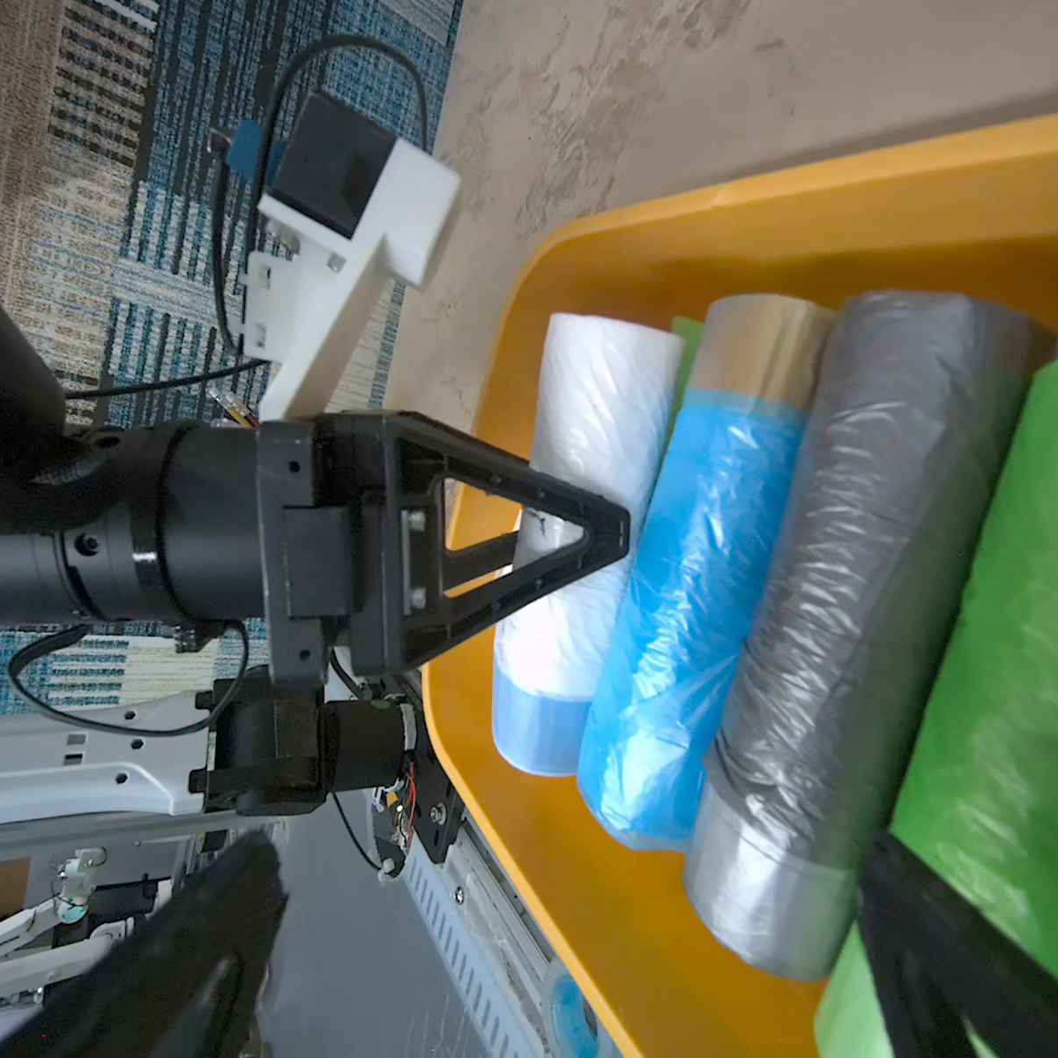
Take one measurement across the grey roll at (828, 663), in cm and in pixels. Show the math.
Real span ≈ 14.8 cm
Edge pixels: (729, 947), (958, 295)
Apparent span = √((958 - 729)² + (947 - 295)²) = 691 px
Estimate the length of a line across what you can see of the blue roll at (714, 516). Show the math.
Real span ≈ 15.3 cm
Edge pixels: (620, 842), (778, 297)
Apparent span = √((778 - 620)² + (842 - 297)²) = 567 px
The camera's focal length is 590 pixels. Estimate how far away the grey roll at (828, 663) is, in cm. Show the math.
Depth = focal length · real span / apparent span = 590 · 14.8 / 691 = 12.6 cm
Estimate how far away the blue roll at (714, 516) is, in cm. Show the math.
Depth = focal length · real span / apparent span = 590 · 15.3 / 567 = 15.9 cm
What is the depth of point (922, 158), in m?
0.144
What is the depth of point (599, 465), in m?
0.193
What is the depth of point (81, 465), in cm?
16.2
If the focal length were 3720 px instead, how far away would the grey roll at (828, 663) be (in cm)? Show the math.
Depth = focal length · real span / apparent span = 3720 · 14.8 / 691 = 79.7 cm
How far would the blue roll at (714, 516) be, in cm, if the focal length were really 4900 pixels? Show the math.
Depth = focal length · real span / apparent span = 4900 · 15.3 / 567 = 132.2 cm
